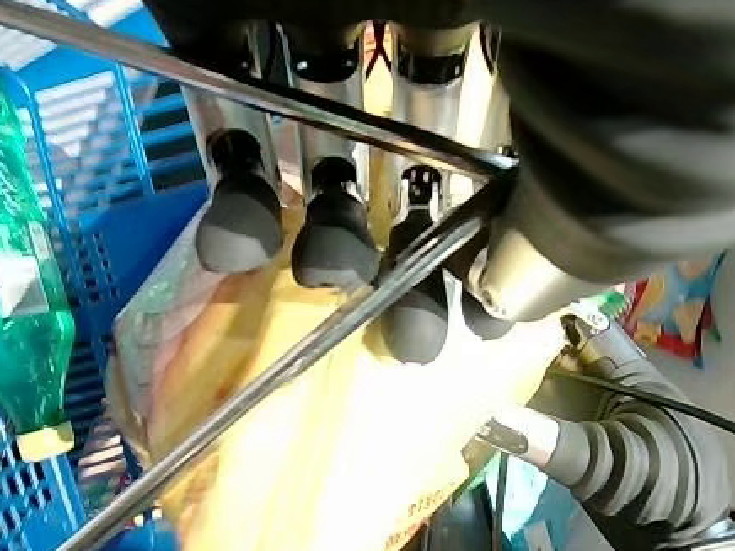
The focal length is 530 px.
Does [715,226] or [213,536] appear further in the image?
[213,536]

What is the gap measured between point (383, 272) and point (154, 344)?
82 mm

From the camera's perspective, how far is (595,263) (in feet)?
0.255

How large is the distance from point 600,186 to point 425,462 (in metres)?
0.120

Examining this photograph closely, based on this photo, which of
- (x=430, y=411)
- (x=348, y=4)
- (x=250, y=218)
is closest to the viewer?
(x=348, y=4)

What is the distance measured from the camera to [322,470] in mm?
141

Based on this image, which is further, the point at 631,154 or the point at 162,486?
the point at 162,486

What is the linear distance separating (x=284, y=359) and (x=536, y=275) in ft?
0.161

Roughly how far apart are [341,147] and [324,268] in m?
0.028

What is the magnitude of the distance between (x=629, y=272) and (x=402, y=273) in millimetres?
38

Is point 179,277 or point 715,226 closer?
point 715,226

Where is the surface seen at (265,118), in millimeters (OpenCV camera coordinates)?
(-22, -33, 113)

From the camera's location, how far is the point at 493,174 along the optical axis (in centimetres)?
9.7

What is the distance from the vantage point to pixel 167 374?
139 mm

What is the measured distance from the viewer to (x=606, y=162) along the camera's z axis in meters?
0.061

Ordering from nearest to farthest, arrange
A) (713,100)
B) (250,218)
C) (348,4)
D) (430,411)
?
(713,100) < (348,4) < (250,218) < (430,411)

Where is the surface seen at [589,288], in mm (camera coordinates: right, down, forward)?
(36, 2, 87)

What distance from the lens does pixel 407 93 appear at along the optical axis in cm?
10.8

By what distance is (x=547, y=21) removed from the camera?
5.4cm

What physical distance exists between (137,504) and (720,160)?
0.109m

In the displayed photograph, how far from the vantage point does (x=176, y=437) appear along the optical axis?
13.0 centimetres

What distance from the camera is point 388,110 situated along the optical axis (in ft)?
0.550

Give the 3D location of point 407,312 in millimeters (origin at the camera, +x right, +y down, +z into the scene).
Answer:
(8, 8, 113)
